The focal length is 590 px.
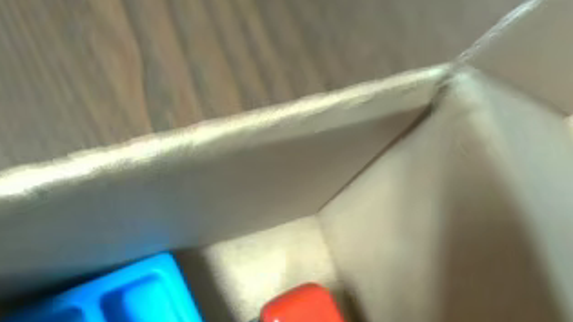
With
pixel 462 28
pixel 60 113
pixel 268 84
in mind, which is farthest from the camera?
pixel 462 28

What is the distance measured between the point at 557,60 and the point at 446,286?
0.221ft

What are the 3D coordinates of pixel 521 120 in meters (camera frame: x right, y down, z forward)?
(0.057, -0.010, 0.141)

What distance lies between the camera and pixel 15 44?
0.674 ft

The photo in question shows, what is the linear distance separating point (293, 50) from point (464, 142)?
0.386 ft

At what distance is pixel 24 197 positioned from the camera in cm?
9.5

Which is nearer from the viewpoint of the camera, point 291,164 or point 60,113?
point 291,164

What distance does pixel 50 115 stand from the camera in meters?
0.200

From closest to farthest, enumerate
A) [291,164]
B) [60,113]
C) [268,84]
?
[291,164] → [60,113] → [268,84]

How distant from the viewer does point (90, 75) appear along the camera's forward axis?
207 millimetres

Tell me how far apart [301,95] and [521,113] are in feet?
0.312

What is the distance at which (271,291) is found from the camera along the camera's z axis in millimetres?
196

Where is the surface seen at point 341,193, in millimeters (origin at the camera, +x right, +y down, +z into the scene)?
(17, 10, 183)

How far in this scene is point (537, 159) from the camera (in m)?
0.138

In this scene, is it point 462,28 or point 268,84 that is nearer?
point 268,84

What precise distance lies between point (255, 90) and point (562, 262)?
132 millimetres

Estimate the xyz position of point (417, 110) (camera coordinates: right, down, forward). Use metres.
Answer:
(0.028, -0.011, 0.125)

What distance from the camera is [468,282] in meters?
0.133

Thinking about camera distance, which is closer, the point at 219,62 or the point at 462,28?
the point at 219,62

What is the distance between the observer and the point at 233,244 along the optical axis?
0.650ft

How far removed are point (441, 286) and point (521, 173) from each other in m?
0.039

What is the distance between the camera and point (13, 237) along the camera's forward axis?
11.2 centimetres

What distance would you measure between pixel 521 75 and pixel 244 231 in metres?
0.095
